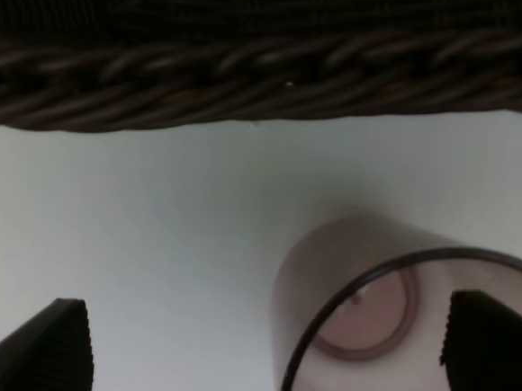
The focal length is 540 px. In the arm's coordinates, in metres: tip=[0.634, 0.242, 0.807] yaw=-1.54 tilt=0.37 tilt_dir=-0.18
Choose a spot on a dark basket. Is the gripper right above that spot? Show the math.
Dark basket: at (250, 86)
Spot straight below the gripper: (246, 250)
Error right in the image ≈ -0.006 m
Error up in the image ≈ 0.048 m
Image right, in the arm's axes = (cos(yaw), sin(yaw)) = (cos(-1.54), sin(-1.54)) = (0.031, -1.000)
Image up, in the arm's axes = (-sin(yaw), cos(yaw)) = (1.000, 0.031)
Move = error right × image right + error up × image up = -0.006 × (0.031, -1.000) + 0.048 × (1.000, 0.031) = (0.048, 0.007) m
Goal = tip + move = (0.634, 0.242) + (0.048, 0.007) = (0.682, 0.249) m
Length of the move = √(0.048² + 0.007²) = 0.049 m
Lined up (within 0.02 m)? 0.049 ≥ 0.02, so no
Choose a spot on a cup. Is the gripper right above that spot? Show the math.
Cup: at (358, 318)
Spot straight below the gripper: (246, 250)
Error right in the image ≈ 0.042 m
Error up in the image ≈ -0.026 m
Image right, in the arm's axes = (cos(yaw), sin(yaw)) = (cos(-1.54), sin(-1.54)) = (0.031, -1.000)
Image up, in the arm's axes = (-sin(yaw), cos(yaw)) = (1.000, 0.031)
Move = error right × image right + error up × image up = 0.042 × (0.031, -1.000) + (-0.026) × (1.000, 0.031) = (-0.025, -0.043) m
Goal = tip + move = (0.634, 0.242) + (-0.025, -0.043) = (0.609, 0.199) m
Length of the move = √((-0.025)² + (-0.043)²) = 0.050 m
Lined up (within 0.02 m)? 0.050 ≥ 0.02, so no
